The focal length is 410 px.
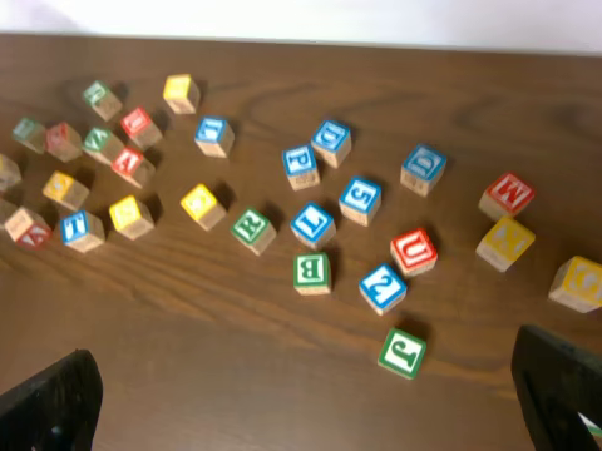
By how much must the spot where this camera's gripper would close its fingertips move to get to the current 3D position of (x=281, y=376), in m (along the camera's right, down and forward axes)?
(-0.015, 0.101, 0.269)

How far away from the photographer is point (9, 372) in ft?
1.362

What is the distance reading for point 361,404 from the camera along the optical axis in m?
0.344

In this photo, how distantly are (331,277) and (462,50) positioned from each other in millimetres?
295

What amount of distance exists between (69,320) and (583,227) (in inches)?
20.04

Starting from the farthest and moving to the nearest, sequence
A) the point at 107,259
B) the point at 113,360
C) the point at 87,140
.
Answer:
the point at 87,140, the point at 107,259, the point at 113,360

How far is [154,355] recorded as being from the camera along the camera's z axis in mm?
393

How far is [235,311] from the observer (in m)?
0.394

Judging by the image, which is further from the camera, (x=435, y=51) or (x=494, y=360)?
(x=435, y=51)

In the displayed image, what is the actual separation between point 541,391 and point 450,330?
0.284m

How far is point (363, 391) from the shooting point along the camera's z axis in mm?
347

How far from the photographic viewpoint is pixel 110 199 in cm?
47.1

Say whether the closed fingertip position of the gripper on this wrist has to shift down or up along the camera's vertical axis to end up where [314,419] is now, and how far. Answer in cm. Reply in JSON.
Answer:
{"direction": "down", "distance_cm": 13.1}

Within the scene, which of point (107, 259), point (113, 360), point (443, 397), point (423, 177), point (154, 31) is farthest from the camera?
point (154, 31)

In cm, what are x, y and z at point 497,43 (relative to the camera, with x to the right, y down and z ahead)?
(21.2, -19.7, 43.9)

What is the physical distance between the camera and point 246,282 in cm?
40.3

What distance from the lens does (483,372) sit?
0.335 m

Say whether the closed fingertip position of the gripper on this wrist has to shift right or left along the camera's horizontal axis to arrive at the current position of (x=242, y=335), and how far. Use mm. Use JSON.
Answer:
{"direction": "left", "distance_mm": 53}

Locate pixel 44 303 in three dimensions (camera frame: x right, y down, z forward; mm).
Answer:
(-281, 86, 437)

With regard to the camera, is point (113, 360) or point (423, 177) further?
point (113, 360)

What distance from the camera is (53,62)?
58.4 centimetres

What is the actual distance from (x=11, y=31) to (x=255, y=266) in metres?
0.589

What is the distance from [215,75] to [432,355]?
0.406m

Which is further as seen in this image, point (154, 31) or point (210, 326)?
point (154, 31)

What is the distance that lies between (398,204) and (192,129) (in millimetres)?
259

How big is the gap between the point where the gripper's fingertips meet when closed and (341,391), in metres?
0.280

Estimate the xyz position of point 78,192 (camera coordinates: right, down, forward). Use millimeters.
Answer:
(-259, -39, 466)
